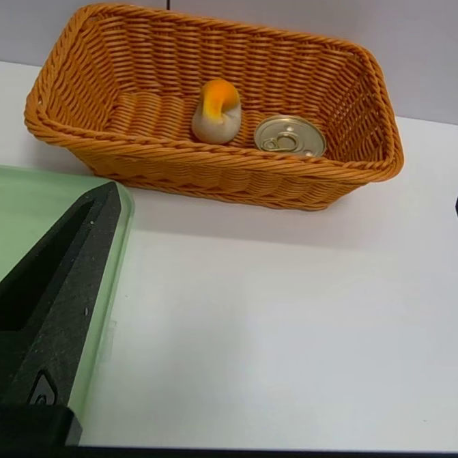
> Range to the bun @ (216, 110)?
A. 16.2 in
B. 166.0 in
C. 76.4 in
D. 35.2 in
A
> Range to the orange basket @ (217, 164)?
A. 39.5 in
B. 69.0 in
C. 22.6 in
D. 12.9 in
D
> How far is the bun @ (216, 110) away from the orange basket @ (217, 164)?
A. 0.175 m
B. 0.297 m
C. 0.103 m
C
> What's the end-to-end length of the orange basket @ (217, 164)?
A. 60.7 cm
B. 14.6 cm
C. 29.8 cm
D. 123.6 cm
C
